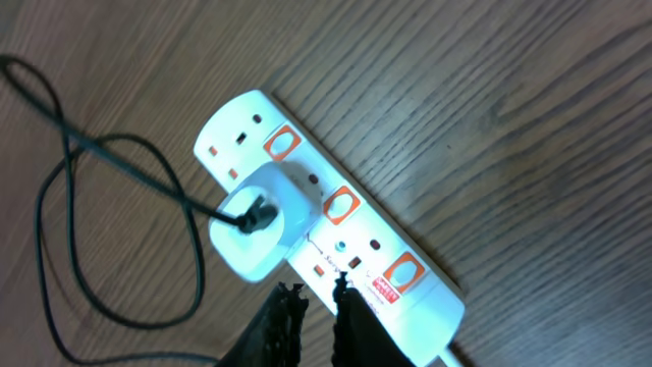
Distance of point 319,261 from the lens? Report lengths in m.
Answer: The camera is 0.21 meters from point 319,261.
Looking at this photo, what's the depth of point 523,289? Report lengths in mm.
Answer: Roughly 194 millimeters.
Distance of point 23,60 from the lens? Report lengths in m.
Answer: Approximately 0.32 meters.
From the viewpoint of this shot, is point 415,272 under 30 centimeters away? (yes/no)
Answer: yes
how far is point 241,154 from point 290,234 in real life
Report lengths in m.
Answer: About 0.07 meters apart.
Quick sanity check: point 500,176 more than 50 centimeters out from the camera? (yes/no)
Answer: no
